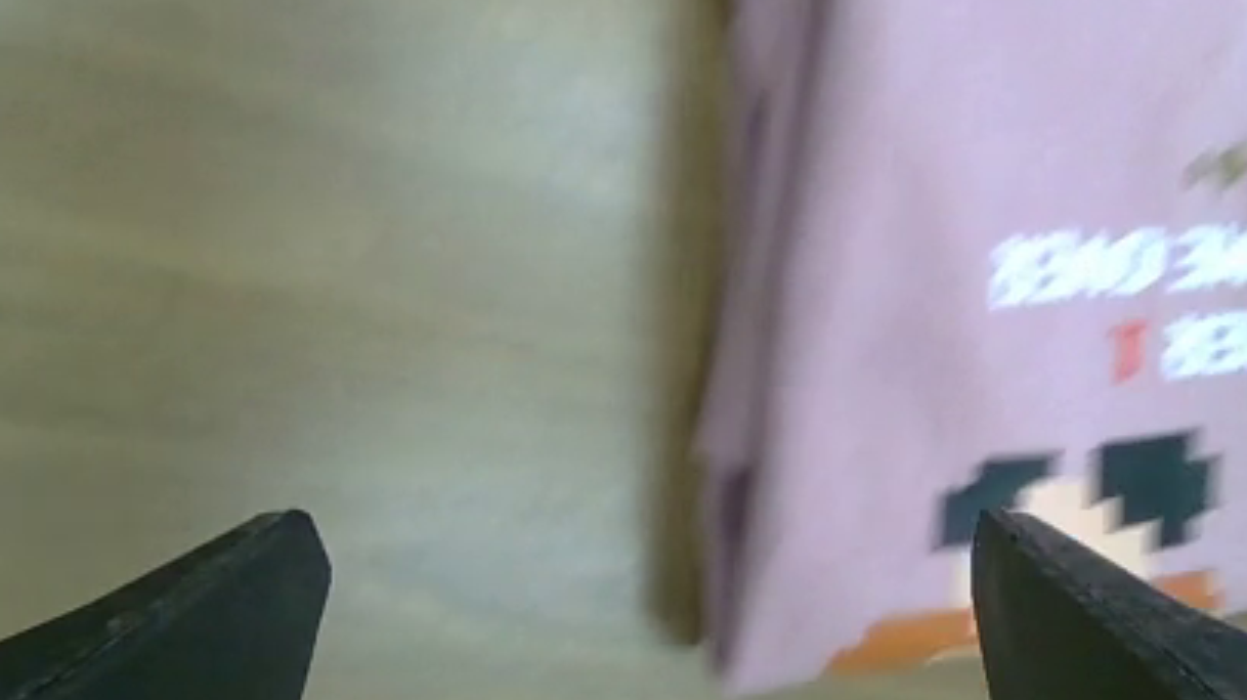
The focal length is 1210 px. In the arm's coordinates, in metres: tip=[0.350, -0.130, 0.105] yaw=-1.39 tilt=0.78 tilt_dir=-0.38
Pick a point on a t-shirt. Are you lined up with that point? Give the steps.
T-shirt: at (1177, 112)
Where the gripper would land if lowered straight down: (432, 381)
Gap right in the image ≈ 0.160 m
Gap up in the image ≈ 0.049 m
Image right, in the arm's axes = (cos(yaw), sin(yaw)) = (cos(-1.39), sin(-1.39)) = (0.180, -0.984)
Image up, in the arm's axes = (-sin(yaw), cos(yaw)) = (0.984, 0.180)
Move = gap right × image right + gap up × image up = 0.160 × (0.180, -0.984) + 0.049 × (0.984, 0.180) = (0.077, -0.149) m
New position = tip + move = (0.350, -0.130) + (0.077, -0.149) = (0.427, -0.279) m
Length of the move = √(0.077² + (-0.149)²) = 0.168 m
Lined up (within 0.02 m)? 0.168 ≥ 0.02, so no
